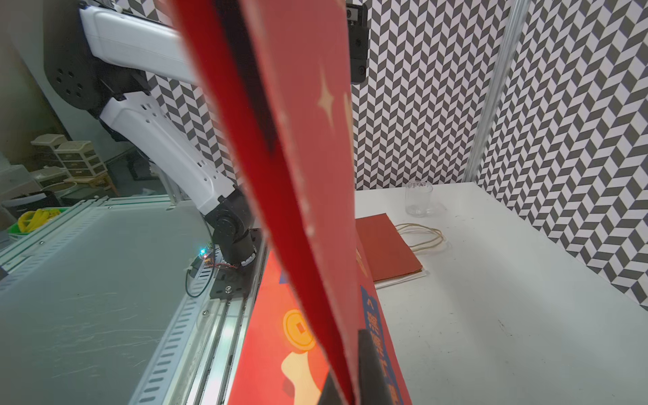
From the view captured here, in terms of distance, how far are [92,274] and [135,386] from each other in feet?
0.947

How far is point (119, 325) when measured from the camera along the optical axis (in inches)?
14.82

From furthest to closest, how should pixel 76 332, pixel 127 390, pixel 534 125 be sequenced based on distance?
pixel 534 125 → pixel 76 332 → pixel 127 390

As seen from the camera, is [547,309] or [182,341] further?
[547,309]

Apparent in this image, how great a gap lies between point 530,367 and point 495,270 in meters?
0.191

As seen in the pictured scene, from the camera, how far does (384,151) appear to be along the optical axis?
78.7 centimetres

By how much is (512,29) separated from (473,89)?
0.153 meters

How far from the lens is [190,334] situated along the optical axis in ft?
1.196

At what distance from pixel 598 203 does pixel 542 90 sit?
0.933 ft

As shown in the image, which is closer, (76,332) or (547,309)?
(76,332)

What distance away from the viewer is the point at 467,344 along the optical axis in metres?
0.362

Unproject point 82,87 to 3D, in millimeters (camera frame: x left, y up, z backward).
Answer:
(340, 154, -302)

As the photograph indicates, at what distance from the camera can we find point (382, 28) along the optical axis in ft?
2.002

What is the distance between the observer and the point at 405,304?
0.420 metres

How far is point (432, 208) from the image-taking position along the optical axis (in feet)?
2.282

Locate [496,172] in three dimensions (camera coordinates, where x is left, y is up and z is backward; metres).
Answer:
(-0.500, 0.113, -0.717)

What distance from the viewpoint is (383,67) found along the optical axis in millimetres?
657

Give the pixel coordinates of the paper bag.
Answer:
(308,140)
